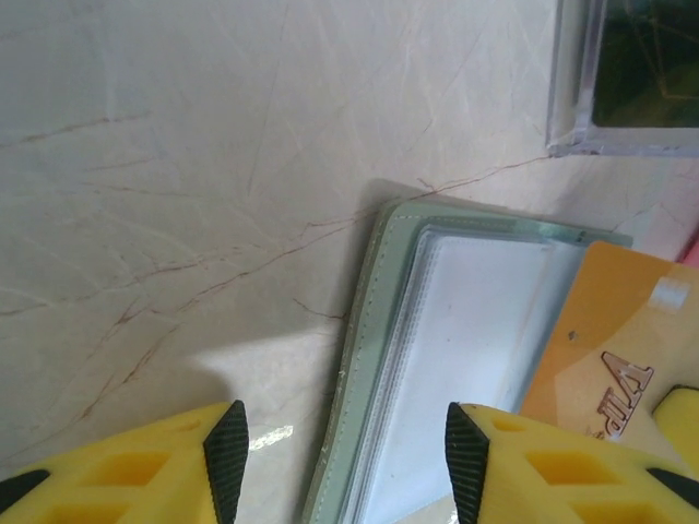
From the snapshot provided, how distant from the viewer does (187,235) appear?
7.6cm

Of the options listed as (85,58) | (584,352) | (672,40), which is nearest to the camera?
(85,58)

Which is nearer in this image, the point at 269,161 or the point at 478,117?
the point at 269,161

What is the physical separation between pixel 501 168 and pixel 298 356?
0.257 ft

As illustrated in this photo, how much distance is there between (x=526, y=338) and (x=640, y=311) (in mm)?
37

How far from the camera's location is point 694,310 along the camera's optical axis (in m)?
0.132

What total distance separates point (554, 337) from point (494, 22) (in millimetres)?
109

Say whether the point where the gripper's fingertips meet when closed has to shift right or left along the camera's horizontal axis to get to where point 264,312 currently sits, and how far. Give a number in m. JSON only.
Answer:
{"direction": "left", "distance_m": 0.018}

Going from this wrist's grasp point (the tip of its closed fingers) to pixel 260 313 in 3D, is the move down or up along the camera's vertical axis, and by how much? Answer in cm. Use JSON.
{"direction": "up", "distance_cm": 2.4}

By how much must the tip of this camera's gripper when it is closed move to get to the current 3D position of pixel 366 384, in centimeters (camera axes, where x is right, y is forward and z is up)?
(0.5, 1.8, 0.4)

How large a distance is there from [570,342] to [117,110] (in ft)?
0.506

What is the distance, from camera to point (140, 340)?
7.7 centimetres

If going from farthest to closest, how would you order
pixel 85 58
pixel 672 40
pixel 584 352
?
1. pixel 584 352
2. pixel 672 40
3. pixel 85 58

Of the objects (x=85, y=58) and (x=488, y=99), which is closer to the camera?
(x=85, y=58)

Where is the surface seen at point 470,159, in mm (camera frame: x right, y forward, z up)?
(34, 114, 28)

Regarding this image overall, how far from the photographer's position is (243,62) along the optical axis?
7.1 centimetres

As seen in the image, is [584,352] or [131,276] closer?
[131,276]

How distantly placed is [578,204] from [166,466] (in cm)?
16.0

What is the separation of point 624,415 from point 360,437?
0.095 meters

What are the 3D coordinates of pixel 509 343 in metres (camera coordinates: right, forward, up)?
(0.058, 0.149, -0.028)

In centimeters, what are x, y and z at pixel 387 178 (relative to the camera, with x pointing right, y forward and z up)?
(1.0, 9.9, 2.0)

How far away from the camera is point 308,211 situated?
0.089 metres

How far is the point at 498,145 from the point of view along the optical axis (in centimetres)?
11.9

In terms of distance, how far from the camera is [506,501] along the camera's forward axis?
2.44 inches

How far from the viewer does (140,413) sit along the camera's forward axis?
8.2cm

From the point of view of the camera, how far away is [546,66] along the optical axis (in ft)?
0.393

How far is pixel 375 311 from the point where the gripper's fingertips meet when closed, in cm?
2.8
